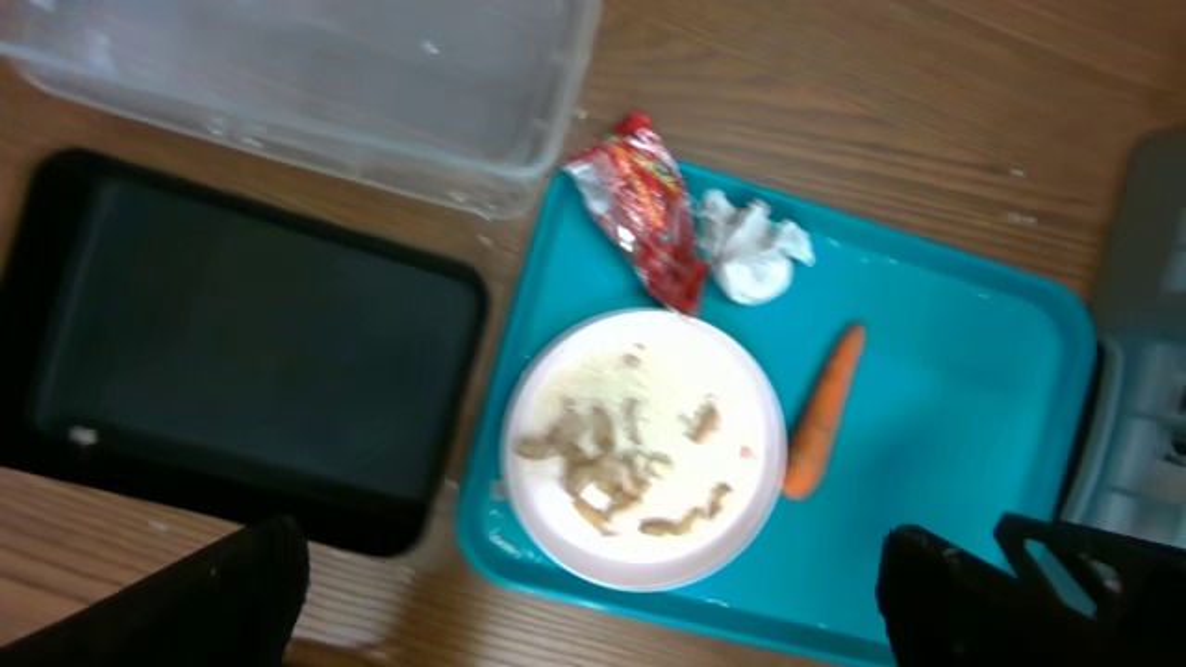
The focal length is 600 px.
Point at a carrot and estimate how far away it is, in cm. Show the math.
Position in the image: (818, 427)
Edge pixels: (794, 499), (847, 329)
Span in the image = sqrt((847 - 794)^2 + (499 - 329)^2) = 178 px
Physical span ≈ 12.3 cm
Distance = focal length * physical span / span in the image = 600 * 12.3 / 178 = 41.5 cm
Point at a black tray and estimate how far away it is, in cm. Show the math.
Position in the image: (236, 341)
Edge pixels: (185, 507), (268, 208)
Span in the image = sqrt((268 - 185)^2 + (507 - 208)^2) = 310 px
Physical span ≈ 20.0 cm
Distance = focal length * physical span / span in the image = 600 * 20.0 / 310 = 38.7 cm
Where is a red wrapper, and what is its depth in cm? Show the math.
Position in the image: (623, 173)
Edge pixels: (605, 143), (700, 293)
Span in the image = sqrt((700 - 605)^2 + (293 - 143)^2) = 178 px
Physical span ≈ 11.3 cm
Distance = focal length * physical span / span in the image = 600 * 11.3 / 178 = 38.1 cm
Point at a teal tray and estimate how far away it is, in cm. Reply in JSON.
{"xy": [970, 386], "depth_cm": 43.9}
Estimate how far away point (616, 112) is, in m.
0.410
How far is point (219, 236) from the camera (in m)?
0.383
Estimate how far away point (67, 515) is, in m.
0.382
